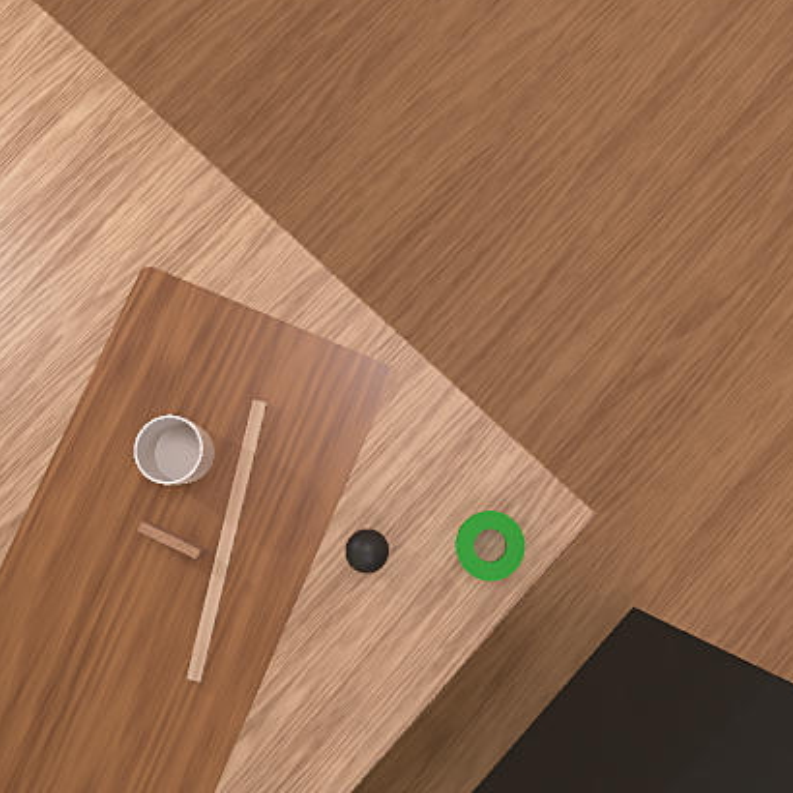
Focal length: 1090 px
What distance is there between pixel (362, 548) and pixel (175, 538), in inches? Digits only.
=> 7
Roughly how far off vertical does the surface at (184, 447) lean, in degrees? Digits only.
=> 90
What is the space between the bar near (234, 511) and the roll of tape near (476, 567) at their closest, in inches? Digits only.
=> 8
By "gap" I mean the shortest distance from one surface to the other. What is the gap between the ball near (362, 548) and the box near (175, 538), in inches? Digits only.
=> 5
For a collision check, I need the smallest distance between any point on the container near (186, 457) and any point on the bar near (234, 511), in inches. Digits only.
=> 1
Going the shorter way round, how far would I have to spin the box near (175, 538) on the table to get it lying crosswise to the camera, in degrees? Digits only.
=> 25
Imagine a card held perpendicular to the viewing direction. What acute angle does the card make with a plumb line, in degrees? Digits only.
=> 84
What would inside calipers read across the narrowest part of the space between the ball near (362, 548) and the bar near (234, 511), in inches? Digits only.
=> 4
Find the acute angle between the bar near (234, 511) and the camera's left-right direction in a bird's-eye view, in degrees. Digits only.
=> 78
